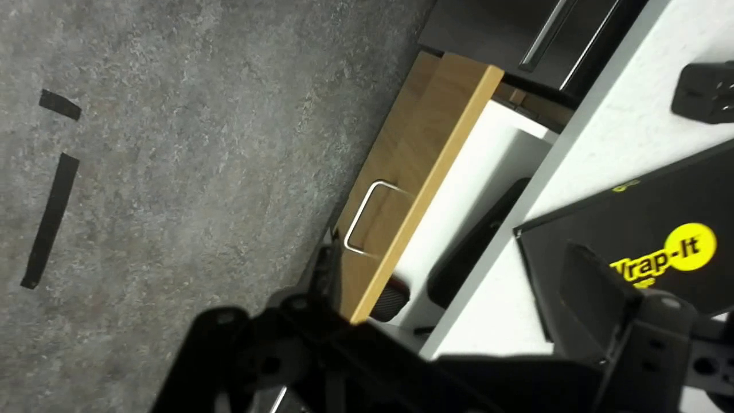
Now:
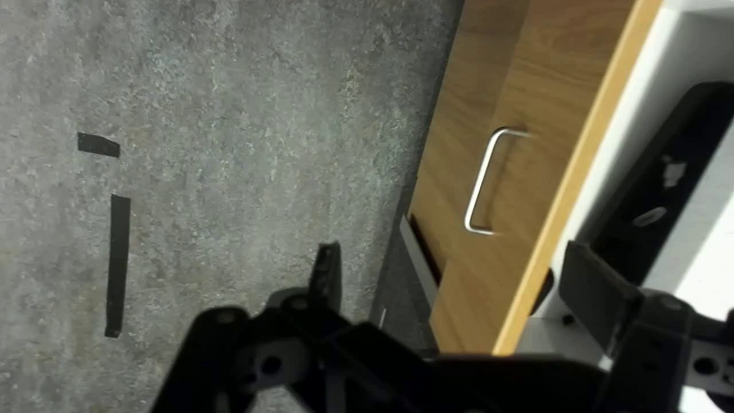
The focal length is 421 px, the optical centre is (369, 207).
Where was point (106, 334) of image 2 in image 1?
[23, 283]
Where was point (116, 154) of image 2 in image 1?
[75, 116]
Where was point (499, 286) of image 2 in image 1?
[356, 290]
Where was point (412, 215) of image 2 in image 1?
[336, 229]
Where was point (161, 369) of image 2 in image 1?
[70, 328]
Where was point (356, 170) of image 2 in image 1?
[298, 180]
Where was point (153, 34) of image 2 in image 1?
[137, 19]
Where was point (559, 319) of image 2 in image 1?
[412, 330]
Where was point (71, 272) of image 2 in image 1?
[2, 217]
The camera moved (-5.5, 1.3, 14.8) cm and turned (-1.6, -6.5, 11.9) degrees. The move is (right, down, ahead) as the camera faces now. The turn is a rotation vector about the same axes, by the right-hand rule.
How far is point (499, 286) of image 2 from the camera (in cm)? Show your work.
In image 1: (356, 290)
Lens distortion: small
Without the rotation = (356, 290) rotated by (1.6, 6.5, -11.9) degrees = (420, 274)
Disparity in x = 420 - 499 = -79 px
Pixels from centre = 420 - 369 = 51 px
Depth = (focal length · move right - pixels from centre · move ahead) / disparity = (421 · (-5.5) - 51 · 14.8) / (-79) = (-2315.5 - 754.8) / (-79) = -3070.3 / (-79) = 38.9 cm
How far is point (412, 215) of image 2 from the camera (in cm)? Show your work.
In image 1: (336, 229)
Lens distortion: small
Without the rotation = (336, 229) rotated by (1.6, 6.5, -11.9) degrees = (388, 219)
Disparity in x = 388 - 412 = -24 px
Pixels from centre = 388 - 369 = 19 px
Depth = (focal length · move right - pixels from centre · move ahead) / disparity = (421 · (-5.5) - 19 · 14.8) / (-24) = (-2315.5 - 281.2) / (-24) = -2596.7 / (-24) = 108.2 cm
